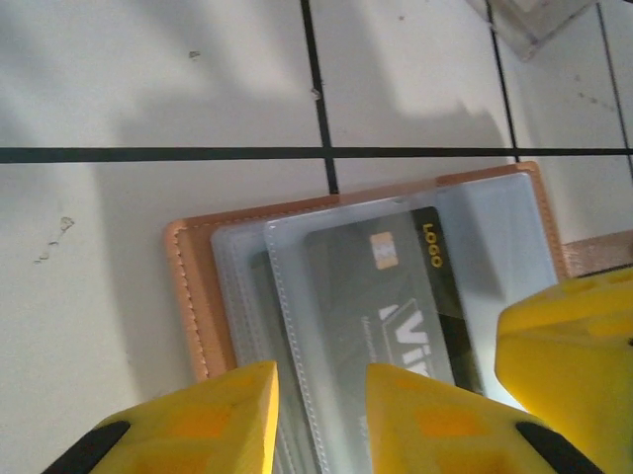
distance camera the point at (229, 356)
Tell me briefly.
I'd estimate 4.3 inches.
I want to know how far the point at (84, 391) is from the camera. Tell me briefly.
That's 3.8 inches.
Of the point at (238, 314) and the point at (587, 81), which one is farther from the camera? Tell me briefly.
The point at (587, 81) is the more distant one.
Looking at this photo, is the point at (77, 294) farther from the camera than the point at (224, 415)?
yes
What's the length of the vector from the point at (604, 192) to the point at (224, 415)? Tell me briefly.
About 9.0 inches apart.
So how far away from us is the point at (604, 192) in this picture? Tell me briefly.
8.2 inches or so.
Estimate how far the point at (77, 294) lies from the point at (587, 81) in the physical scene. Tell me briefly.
About 10.3 inches, straight-line.
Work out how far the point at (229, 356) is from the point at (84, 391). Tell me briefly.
Roughly 1.4 inches.
